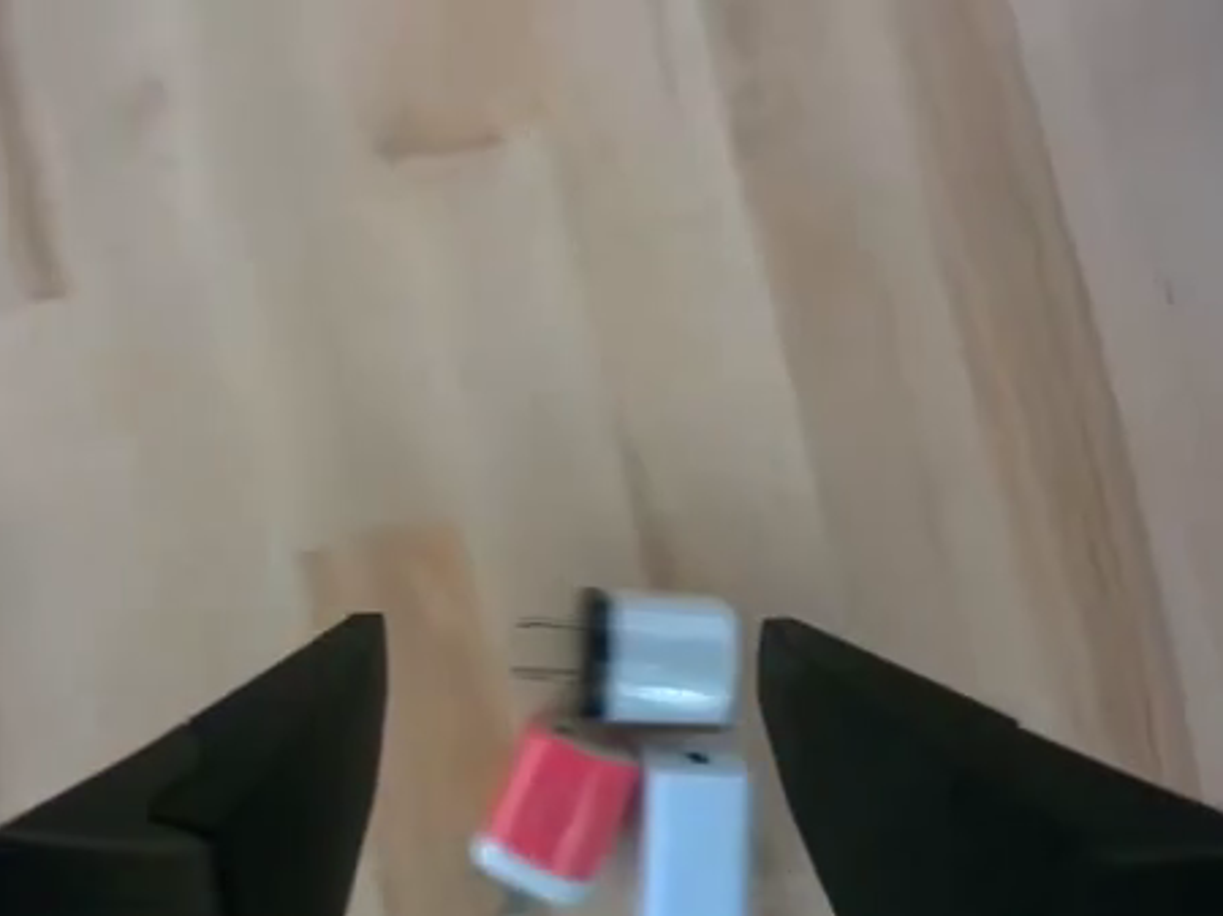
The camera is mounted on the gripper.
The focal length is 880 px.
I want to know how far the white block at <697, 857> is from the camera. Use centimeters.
I'd say 21.5cm.
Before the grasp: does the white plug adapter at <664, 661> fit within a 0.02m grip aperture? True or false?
False.
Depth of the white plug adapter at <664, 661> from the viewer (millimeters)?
225mm, roughly.
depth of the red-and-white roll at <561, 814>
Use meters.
It's roughly 0.224m from the lens.
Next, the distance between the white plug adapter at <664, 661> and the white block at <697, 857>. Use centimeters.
They're about 4.8cm apart.
